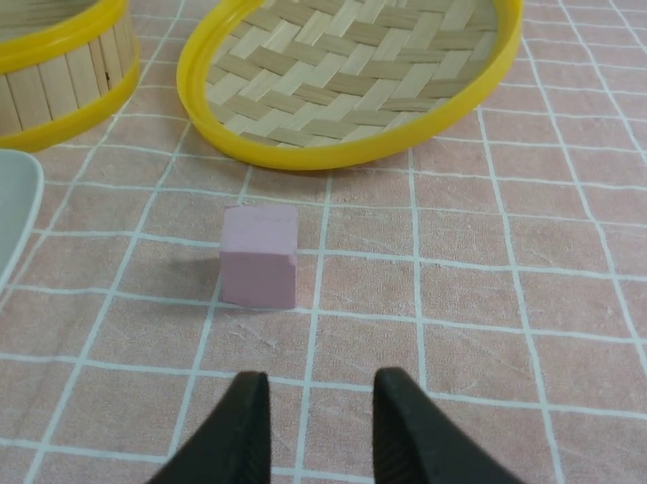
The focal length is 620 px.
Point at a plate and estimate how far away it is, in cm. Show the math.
Location: (323, 82)
Edges: (177, 85), (496, 85)
Apparent size = 496 - 177 = 319 px
Physical size ≈ 20.2 cm
Depth = focal length · physical size / apparent size = 620 · 20.2 / 319 = 39.3 cm
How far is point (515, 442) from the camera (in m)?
0.240
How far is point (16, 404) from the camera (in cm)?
25.0
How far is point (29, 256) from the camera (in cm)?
31.4
